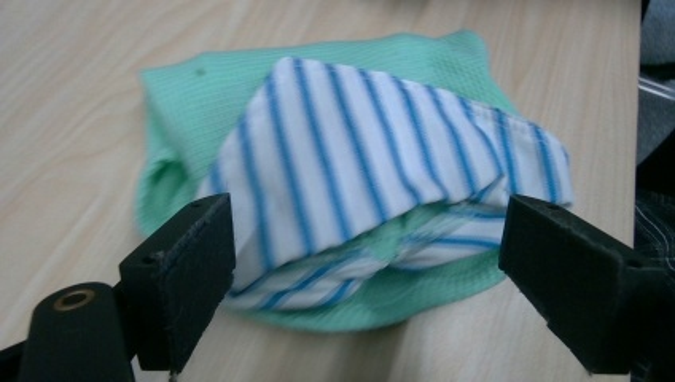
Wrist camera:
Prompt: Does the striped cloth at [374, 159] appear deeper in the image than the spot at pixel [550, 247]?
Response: Yep

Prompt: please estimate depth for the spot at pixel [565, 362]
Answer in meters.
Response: 0.135

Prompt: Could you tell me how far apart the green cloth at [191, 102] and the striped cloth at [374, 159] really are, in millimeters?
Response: 78

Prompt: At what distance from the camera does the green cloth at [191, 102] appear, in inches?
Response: 5.5

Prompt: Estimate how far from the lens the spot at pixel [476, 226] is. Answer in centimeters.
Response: 13.4

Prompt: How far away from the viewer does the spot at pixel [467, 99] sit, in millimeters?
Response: 147

